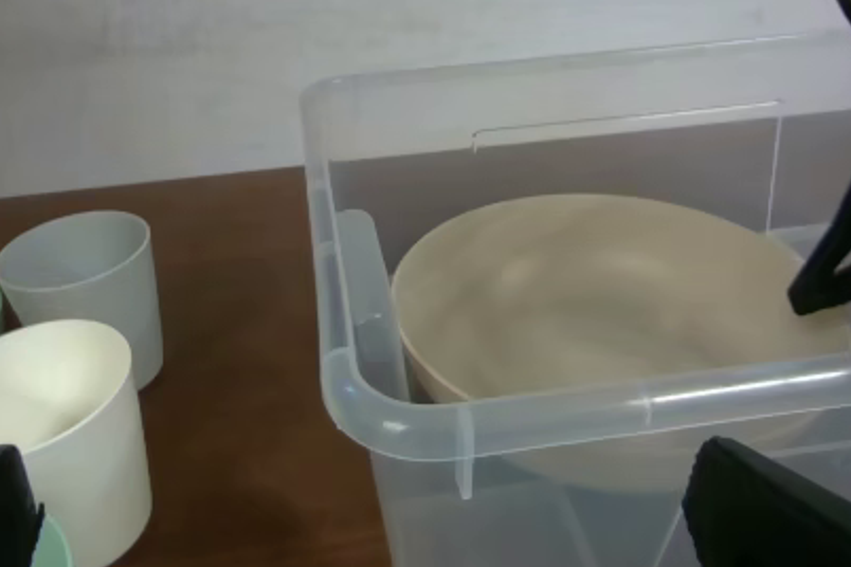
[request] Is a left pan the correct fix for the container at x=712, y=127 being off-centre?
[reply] no
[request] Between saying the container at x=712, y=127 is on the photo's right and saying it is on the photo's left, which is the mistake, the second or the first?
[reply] the second
